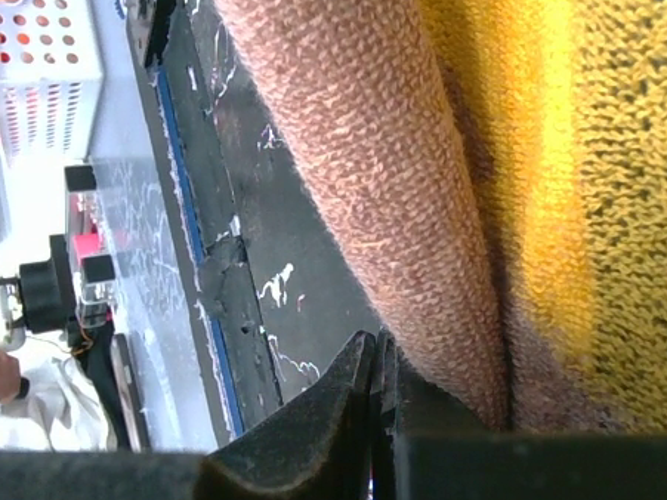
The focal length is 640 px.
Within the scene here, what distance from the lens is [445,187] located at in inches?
3.90

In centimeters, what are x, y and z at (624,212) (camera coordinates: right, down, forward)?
(3.4, -0.4, 7.1)

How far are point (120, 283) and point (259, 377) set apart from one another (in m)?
0.479

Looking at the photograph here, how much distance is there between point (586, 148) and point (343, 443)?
48 millimetres

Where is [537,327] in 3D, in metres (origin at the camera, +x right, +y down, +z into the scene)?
(0.030, 0.011, 0.091)

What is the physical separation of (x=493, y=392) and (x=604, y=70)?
2.27 inches

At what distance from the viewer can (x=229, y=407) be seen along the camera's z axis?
1.040ft

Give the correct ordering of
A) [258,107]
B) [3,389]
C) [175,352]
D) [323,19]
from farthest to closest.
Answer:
[3,389]
[175,352]
[258,107]
[323,19]

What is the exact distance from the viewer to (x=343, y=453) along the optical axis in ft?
0.251

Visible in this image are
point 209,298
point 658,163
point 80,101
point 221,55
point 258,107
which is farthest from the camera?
point 80,101

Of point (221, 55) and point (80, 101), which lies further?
point (80, 101)

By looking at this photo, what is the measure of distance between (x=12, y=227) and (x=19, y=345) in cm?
130.0

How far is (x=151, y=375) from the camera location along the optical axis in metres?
0.588

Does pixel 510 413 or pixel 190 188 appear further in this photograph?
pixel 190 188

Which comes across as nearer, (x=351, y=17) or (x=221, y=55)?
(x=351, y=17)

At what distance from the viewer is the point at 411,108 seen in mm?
96

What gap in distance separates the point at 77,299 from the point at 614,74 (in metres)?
0.921

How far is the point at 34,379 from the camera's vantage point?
3.262 ft

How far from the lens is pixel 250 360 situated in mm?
290

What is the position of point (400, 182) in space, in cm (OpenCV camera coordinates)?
(1.0, -1.0, 9.9)

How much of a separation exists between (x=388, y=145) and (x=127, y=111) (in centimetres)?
41.8

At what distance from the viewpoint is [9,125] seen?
1.996 ft

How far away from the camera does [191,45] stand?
30.4 cm
